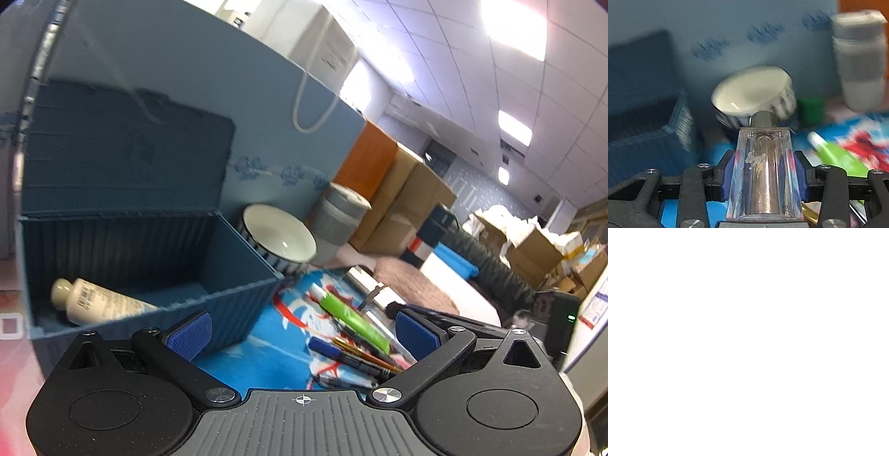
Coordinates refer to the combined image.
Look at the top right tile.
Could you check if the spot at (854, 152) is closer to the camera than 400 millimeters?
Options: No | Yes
Yes
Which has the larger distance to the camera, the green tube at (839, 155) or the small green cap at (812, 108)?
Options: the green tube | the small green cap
the small green cap
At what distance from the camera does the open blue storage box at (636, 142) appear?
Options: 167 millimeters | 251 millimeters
251 millimeters
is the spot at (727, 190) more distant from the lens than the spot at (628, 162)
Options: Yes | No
No
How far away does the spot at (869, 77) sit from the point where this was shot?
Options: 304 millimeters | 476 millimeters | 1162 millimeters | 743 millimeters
304 millimeters
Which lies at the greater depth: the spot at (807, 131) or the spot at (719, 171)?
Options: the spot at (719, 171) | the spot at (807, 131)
the spot at (807, 131)
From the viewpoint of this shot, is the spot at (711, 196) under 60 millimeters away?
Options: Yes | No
No
